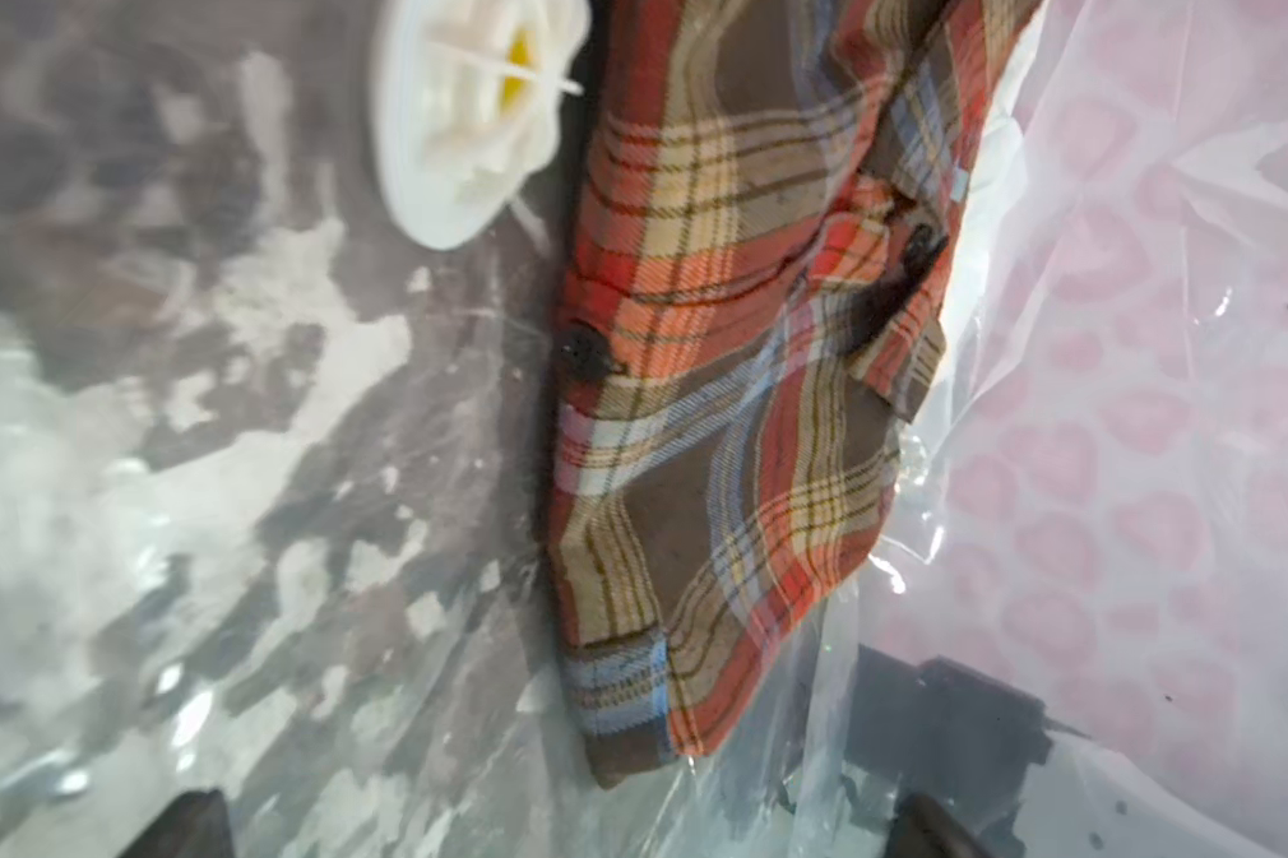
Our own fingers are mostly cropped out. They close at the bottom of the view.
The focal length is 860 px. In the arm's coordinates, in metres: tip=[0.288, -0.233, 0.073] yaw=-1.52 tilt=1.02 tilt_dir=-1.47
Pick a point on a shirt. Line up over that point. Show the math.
Shirt: pixel (768, 190)
Spot straight below the gripper: (212, 634)
Offset right in the picture: about 0.127 m
Offset up in the picture: about 0.038 m
Picture right, in the arm's axes = (cos(yaw), sin(yaw)) = (cos(-1.52), sin(-1.52)) = (0.051, -0.999)
Picture up, in the arm's axes = (-sin(yaw), cos(yaw)) = (0.999, 0.051)
Move = offset right * picture right + offset up * picture up = 0.127 * (0.051, -0.999) + 0.038 * (0.999, 0.051) = (0.044, -0.125) m
Goal = tip + move = (0.288, -0.233) + (0.044, -0.125) = (0.332, -0.358) m
Length of the move = sqrt(0.044^2 + (-0.125)^2) = 0.133 m
Lined up before the move (within 0.02 m)? 0.133 >= 0.02, so no
